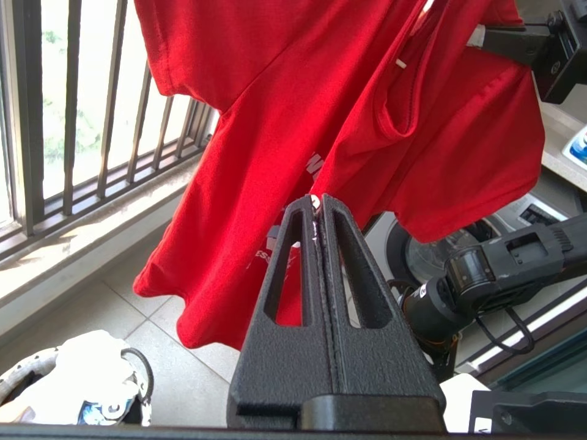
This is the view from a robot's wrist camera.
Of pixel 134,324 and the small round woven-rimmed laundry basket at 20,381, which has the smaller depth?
the small round woven-rimmed laundry basket at 20,381
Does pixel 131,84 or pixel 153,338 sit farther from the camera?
pixel 153,338
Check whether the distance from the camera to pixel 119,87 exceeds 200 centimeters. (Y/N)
N
